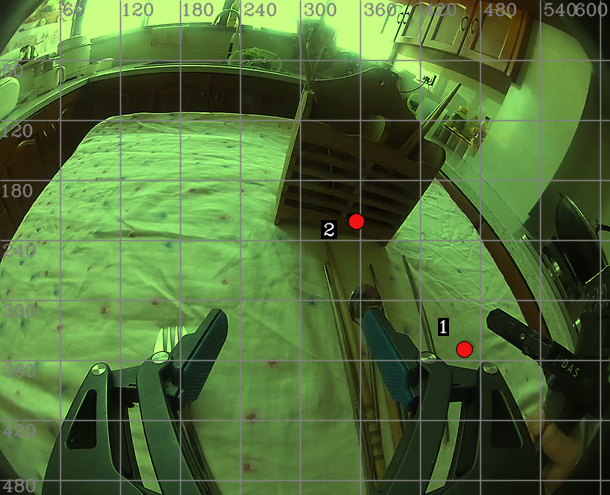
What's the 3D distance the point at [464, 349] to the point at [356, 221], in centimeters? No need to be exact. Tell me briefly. Just about 20 cm.
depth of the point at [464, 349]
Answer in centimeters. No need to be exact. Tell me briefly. Around 20 cm.
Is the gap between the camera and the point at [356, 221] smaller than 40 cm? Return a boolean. true
